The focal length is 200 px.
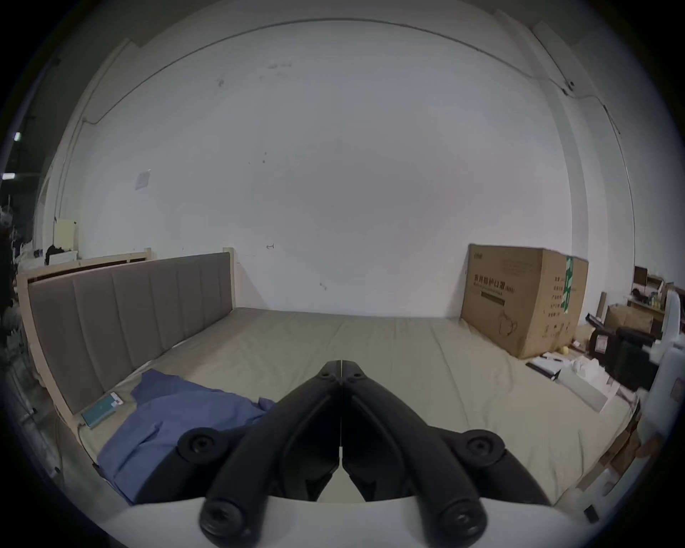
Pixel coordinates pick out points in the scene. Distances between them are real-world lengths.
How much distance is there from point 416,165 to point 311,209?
0.699 m

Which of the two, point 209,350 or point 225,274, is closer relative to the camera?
point 209,350

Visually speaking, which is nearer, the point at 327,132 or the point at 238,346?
the point at 238,346

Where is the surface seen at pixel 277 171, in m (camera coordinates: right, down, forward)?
(-0.395, -0.623, 1.084)

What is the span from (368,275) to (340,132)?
2.945ft

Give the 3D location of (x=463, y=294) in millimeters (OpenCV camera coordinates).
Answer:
(804, 133, 1194)

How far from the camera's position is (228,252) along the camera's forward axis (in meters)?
1.102

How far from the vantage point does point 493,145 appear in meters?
1.015

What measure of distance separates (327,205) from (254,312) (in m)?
0.762

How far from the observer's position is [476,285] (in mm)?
1054

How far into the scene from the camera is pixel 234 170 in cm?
107.5

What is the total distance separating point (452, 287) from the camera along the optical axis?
1187 millimetres

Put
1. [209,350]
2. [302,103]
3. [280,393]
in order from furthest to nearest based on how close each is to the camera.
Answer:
1. [302,103]
2. [209,350]
3. [280,393]

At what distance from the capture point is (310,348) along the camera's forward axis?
765 millimetres

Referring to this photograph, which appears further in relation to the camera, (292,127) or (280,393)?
(292,127)

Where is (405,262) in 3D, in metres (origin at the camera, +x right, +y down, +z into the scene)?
(0.373, -0.072, 1.165)

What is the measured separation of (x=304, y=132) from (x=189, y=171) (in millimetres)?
877

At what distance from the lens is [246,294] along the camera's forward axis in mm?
1197

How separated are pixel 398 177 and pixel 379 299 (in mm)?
746

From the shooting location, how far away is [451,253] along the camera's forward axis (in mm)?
1156

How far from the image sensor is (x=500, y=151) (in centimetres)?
102.0

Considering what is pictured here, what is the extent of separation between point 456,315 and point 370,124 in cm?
136.1

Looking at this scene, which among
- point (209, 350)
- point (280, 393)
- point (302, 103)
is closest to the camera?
point (280, 393)
